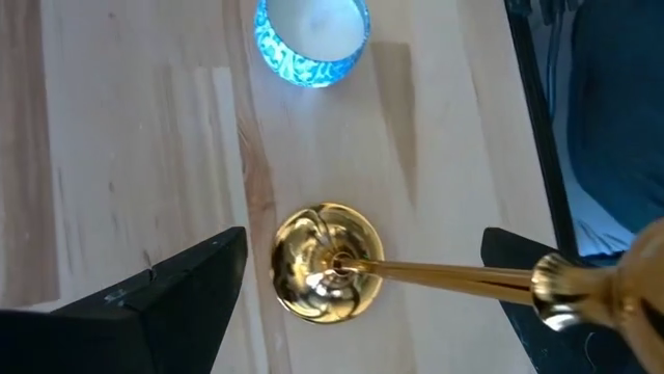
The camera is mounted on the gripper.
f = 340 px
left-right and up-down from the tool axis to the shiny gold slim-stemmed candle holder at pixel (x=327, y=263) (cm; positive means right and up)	[-1.4, -4.3]
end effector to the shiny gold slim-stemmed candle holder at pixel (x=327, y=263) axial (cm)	6.0
